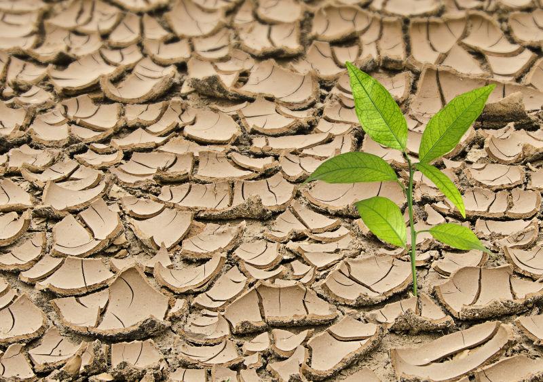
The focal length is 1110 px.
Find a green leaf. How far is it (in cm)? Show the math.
Location: (353, 169)
Endpoints: (313, 172), (391, 167)
Size in pixels = √((391 - 313)² + (172 - 167)²) = 78 px
True size ≈ 4.8 cm
Distance from the camera = focal length × true size / size in pixels = 1110 × 4.8 / 78 = 68.3 cm
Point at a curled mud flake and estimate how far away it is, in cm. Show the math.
Location: (349, 195)
Endpoints: (303, 196), (402, 192)
Size in pixels = √((402 - 303)² + (196 - 192)²) = 99 px
True size ≈ 7.0 cm
Distance from the camera = focal length × true size / size in pixels = 1110 × 7.0 / 99 = 78.5 cm
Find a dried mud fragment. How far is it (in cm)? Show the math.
Location: (117, 309)
Endpoints: (58, 314), (167, 303)
Size in pixels = √((167 - 58)² + (314 - 303)²) = 110 px
True size ≈ 7.0 cm
Distance from the camera = focal length × true size / size in pixels = 1110 × 7.0 / 110 = 70.6 cm
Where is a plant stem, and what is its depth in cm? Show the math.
Location: (411, 224)
Endpoints: (406, 153), (415, 295)
Size in pixels = √((415 - 406)² + (295 - 153)²) = 142 px
True size ≈ 8.9 cm
Distance from the camera = focal length × true size / size in pixels = 1110 × 8.9 / 142 = 69.6 cm
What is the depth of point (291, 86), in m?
0.89
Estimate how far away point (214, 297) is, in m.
0.71
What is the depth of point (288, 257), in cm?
73.4
